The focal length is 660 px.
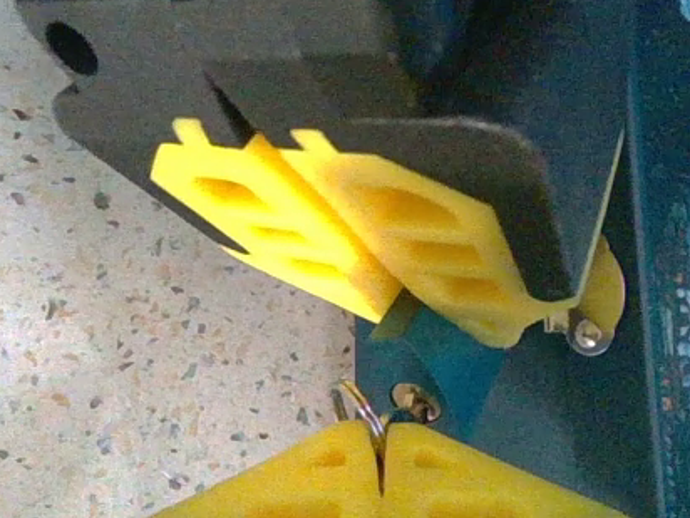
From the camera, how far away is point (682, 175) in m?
0.131

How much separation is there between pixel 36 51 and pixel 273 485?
0.107m

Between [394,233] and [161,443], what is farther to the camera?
[161,443]

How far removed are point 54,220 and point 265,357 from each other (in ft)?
0.189

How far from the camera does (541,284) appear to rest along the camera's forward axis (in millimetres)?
73

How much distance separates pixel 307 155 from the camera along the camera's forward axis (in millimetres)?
61

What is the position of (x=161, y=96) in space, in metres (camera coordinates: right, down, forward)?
(-0.018, -0.016, 0.063)

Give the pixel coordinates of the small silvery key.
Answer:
[359,404]

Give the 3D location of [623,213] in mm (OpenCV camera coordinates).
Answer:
(51, -8, 117)

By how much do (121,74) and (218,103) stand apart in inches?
0.42

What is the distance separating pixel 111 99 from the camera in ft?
0.219

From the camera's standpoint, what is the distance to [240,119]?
63 mm

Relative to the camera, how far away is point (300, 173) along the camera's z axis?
65 mm

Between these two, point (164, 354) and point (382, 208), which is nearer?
point (382, 208)

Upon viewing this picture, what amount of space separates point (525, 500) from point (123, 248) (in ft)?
0.337

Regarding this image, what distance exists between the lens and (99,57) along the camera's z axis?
0.205 feet

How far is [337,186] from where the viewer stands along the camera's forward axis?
0.065 m

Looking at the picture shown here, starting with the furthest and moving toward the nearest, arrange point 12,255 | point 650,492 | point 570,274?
point 12,255
point 650,492
point 570,274
